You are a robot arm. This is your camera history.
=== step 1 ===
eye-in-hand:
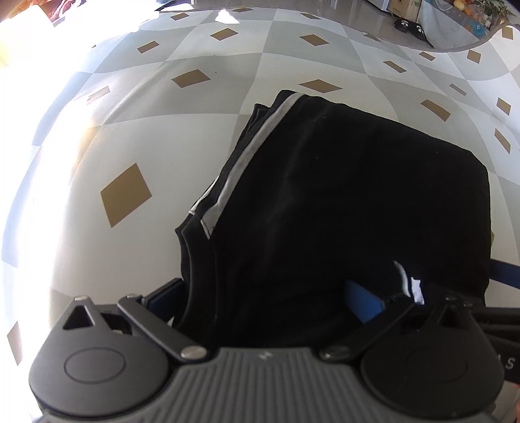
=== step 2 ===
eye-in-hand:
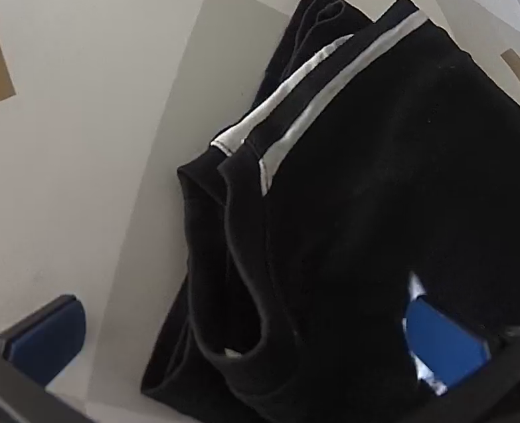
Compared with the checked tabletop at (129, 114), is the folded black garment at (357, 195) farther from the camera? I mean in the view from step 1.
No
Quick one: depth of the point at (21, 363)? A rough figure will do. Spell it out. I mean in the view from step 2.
Ten centimetres
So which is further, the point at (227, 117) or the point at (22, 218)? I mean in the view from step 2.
The point at (227, 117)
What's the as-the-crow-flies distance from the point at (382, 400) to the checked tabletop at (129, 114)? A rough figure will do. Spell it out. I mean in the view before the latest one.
Thirty-one centimetres
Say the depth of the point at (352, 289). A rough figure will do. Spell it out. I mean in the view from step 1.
Thirteen centimetres
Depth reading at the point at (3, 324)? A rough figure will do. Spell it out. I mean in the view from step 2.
Fourteen centimetres
